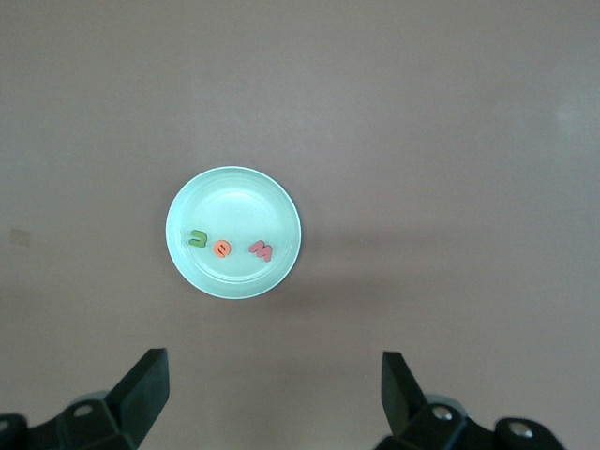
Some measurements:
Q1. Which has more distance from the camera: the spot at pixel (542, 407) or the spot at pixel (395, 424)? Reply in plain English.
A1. Comparing the spot at pixel (395, 424) with the spot at pixel (542, 407), the object at greater depth is the spot at pixel (542, 407).

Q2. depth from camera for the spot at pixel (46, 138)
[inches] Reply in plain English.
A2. The spot at pixel (46, 138) has a depth from the camera of 21.1 inches.

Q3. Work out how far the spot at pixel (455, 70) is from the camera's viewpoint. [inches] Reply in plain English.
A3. The distance between the lens and the spot at pixel (455, 70) is 20.7 inches.

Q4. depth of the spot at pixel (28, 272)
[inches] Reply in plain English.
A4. From where the picture was taken, the spot at pixel (28, 272) is about 22.2 inches away.

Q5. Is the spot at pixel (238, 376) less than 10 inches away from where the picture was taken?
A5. no

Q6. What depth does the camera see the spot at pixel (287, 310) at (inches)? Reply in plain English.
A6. Relative to the camera, the spot at pixel (287, 310) sits at a depth of 22.6 inches.

